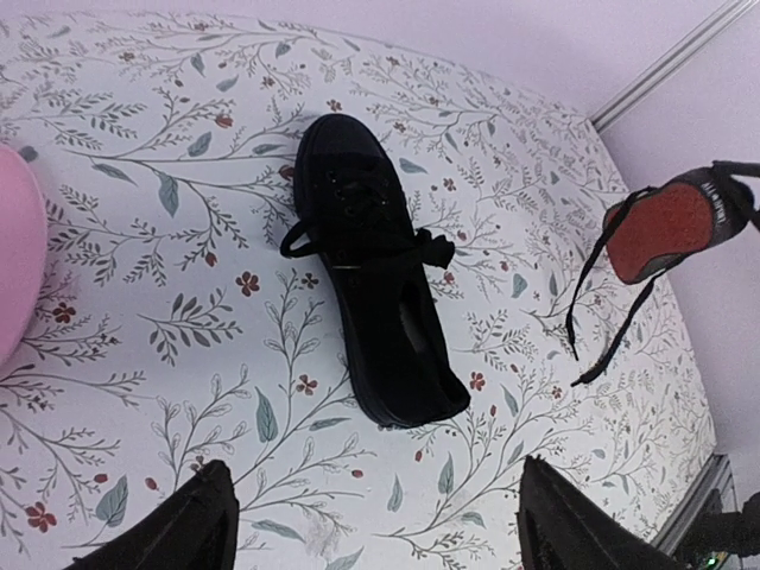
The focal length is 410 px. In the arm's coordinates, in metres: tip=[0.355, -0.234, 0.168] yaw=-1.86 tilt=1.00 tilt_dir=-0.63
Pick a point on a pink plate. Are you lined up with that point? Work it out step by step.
Pink plate: pixel (27, 232)
Spot straight below the gripper: (256, 472)
Gap right in the picture ≈ -0.176 m
Gap up in the picture ≈ 0.119 m
Picture right, in the arm's axes = (cos(yaw), sin(yaw)) = (cos(-1.86), sin(-1.86)) = (-0.285, -0.958)
Picture up, in the arm's axes = (-sin(yaw), cos(yaw)) = (0.958, -0.285)
Move = gap right · picture right + gap up · picture up = -0.176 · (-0.285, -0.958) + 0.119 · (0.958, -0.285) = (0.164, 0.135) m
Target = tip + move = (0.355, -0.234) + (0.164, 0.135) = (0.519, -0.099) m
Length of the move = √(0.164² + 0.135²) = 0.212 m
Lined up (within 0.02 m)? 0.212 ≥ 0.02, so no
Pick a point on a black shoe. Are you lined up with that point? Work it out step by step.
Black shoe: pixel (347, 187)
Spot straight below the gripper: (256, 472)
Gap right in the picture ≈ 0.033 m
Gap up in the picture ≈ 0.189 m
Picture right, in the arm's axes = (cos(yaw), sin(yaw)) = (cos(-1.86), sin(-1.86)) = (-0.285, -0.958)
Picture up, in the arm's axes = (-sin(yaw), cos(yaw)) = (0.958, -0.285)
Move = gap right · picture right + gap up · picture up = 0.033 · (-0.285, -0.958) + 0.189 · (0.958, -0.285) = (0.172, -0.085) m
Target = tip + move = (0.355, -0.234) + (0.172, -0.085) = (0.527, -0.319) m
Length of the move = √(0.172² + (-0.085)²) = 0.192 m
Lined up (within 0.02 m)? 0.192 ≥ 0.02, so no
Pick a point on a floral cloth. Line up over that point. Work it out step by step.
Floral cloth: pixel (181, 347)
Spot straight below the gripper: (256, 472)
Gap right in the picture ≈ -0.055 m
Gap up in the picture ≈ 0.071 m
Picture right, in the arm's axes = (cos(yaw), sin(yaw)) = (cos(-1.86), sin(-1.86)) = (-0.285, -0.958)
Picture up, in the arm's axes = (-sin(yaw), cos(yaw)) = (0.958, -0.285)
Move = gap right · picture right + gap up · picture up = -0.055 · (-0.285, -0.958) + 0.071 · (0.958, -0.285) = (0.084, 0.032) m
Target = tip + move = (0.355, -0.234) + (0.084, 0.032) = (0.439, -0.202) m
Length of the move = √(0.084² + 0.032²) = 0.090 m
Lined up already (within 0.02 m)? 0.090 ≥ 0.02, so no
